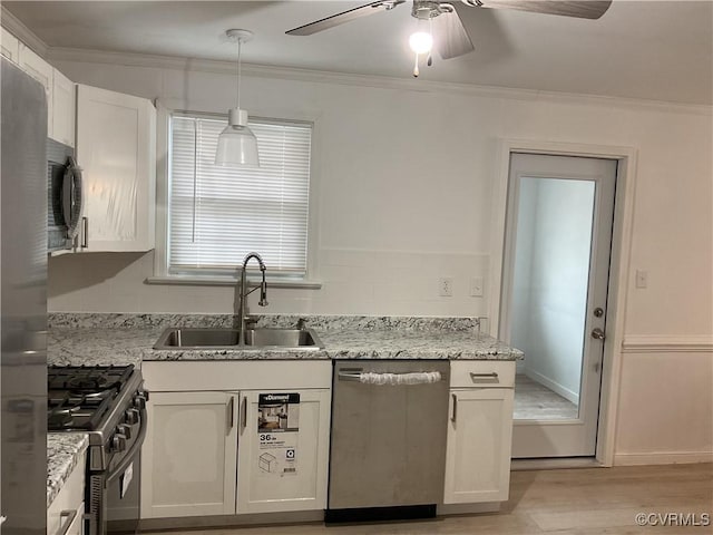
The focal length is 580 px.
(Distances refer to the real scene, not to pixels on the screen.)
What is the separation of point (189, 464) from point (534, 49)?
246cm

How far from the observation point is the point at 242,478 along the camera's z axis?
8.93ft

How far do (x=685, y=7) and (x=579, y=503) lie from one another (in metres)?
2.48

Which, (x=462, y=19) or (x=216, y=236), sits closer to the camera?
(x=462, y=19)

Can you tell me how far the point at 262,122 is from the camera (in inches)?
125

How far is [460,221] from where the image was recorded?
3402 mm

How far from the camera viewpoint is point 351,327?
3307 millimetres

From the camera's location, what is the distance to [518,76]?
10.1 feet

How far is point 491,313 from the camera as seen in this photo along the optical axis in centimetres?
346

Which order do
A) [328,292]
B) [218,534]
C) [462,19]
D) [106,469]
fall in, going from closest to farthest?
[106,469]
[462,19]
[218,534]
[328,292]

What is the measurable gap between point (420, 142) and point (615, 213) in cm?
132

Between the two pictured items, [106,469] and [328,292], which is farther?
[328,292]

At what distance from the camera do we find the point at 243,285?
310cm

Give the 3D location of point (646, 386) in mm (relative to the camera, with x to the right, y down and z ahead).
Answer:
(1828, 747, 3658)

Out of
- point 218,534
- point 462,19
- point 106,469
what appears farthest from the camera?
point 218,534

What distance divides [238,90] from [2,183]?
2.41 meters

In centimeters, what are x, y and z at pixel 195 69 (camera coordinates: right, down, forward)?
(-85, -105, 307)

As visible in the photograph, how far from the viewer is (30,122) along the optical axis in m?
0.93

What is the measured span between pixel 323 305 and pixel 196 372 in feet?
2.94

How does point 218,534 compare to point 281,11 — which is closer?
point 281,11

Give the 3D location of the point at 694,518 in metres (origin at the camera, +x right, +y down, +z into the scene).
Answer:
(1.78, 1.33, 3.06)

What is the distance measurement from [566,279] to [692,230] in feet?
2.75

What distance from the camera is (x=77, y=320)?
3.05 meters
